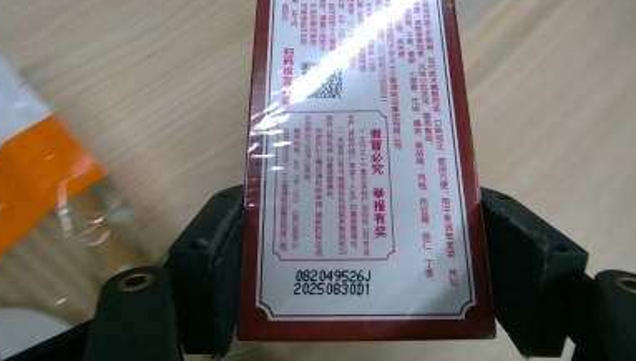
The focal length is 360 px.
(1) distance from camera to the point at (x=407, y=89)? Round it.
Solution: About 10 centimeters.
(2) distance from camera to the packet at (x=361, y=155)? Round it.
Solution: About 9 centimeters.
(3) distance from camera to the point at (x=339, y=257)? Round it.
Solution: About 8 centimeters.
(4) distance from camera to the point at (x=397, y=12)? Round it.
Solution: About 11 centimeters.
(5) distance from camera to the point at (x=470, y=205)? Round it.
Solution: About 9 centimeters.
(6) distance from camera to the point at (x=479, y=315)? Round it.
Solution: About 8 centimeters.
